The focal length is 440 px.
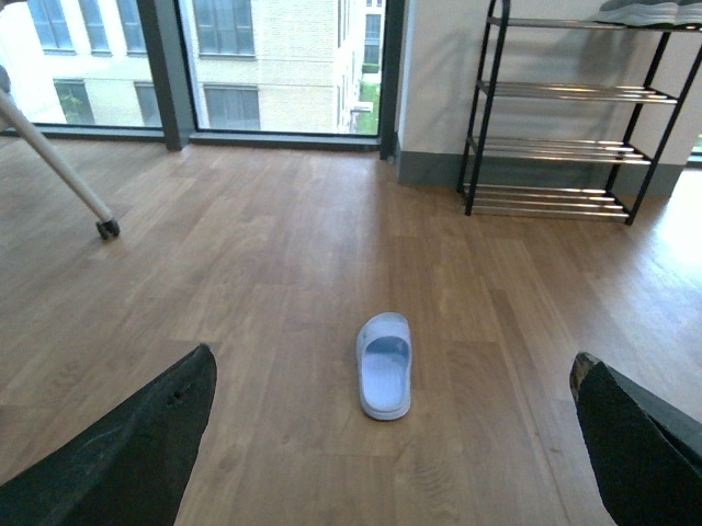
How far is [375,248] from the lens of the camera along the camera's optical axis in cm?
114.3

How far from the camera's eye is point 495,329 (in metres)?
0.868

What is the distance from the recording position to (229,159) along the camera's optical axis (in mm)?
1720

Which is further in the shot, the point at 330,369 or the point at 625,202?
the point at 625,202

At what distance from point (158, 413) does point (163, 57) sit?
191.6 centimetres

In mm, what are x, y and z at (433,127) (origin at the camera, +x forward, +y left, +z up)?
(1414, -270, 458)

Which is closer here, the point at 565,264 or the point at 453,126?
the point at 565,264

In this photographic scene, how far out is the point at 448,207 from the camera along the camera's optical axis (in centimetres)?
136.5

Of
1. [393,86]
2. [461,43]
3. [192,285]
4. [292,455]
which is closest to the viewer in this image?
[292,455]

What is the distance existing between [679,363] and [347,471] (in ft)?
2.099

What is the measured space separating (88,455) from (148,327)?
34.22 inches

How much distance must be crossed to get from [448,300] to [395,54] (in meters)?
1.064

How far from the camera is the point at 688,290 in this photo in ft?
3.245

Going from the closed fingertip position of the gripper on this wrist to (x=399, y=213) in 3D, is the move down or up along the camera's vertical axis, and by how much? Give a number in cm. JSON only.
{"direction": "up", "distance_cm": 19.1}

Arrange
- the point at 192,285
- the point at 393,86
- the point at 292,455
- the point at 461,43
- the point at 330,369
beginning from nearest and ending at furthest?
the point at 292,455 < the point at 330,369 < the point at 192,285 < the point at 461,43 < the point at 393,86

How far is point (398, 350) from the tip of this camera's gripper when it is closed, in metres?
0.700

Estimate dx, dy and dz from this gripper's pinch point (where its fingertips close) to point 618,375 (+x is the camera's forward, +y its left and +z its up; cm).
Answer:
(-1.2, -4.6, -0.1)

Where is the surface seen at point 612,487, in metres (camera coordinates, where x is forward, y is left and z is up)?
(0.085, -0.052, -0.043)

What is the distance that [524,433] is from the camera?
66.4 cm

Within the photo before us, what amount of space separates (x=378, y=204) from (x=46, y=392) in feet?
3.197

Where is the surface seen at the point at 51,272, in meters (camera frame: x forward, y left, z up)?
(1.019, 0.704, -0.008)

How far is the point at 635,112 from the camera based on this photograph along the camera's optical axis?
54.26 inches

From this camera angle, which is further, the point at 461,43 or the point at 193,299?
the point at 461,43

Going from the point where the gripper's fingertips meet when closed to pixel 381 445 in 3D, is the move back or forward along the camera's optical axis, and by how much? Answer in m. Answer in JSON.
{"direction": "forward", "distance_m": 0.542}

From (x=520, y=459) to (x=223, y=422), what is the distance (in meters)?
0.445

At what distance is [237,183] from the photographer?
4.946 feet

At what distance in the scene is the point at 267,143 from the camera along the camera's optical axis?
6.129 ft
